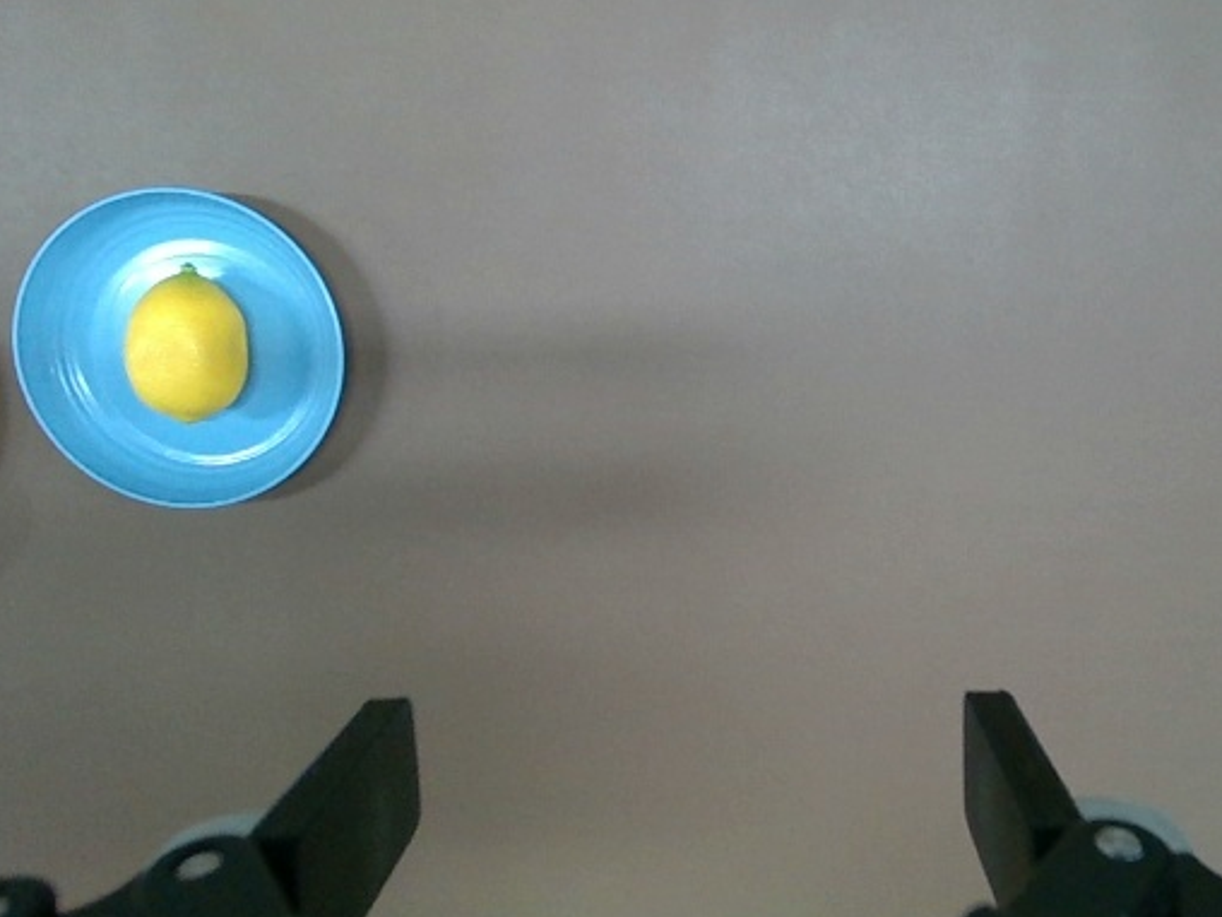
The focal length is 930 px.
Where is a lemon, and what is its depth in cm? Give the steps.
Location: (191, 345)
Endpoints: (140, 398), (234, 304)
Span in the image = √((234 − 140)² + (398 − 304)²) = 133 px
Real span ≈ 7.3 cm
Depth = focal length × real span ÷ span in the image = 930 × 7.3 ÷ 133 = 51.0 cm
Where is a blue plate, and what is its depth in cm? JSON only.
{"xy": [292, 367], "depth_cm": 58.3}
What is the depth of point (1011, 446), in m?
0.61
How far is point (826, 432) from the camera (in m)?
0.61
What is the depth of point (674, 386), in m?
0.60
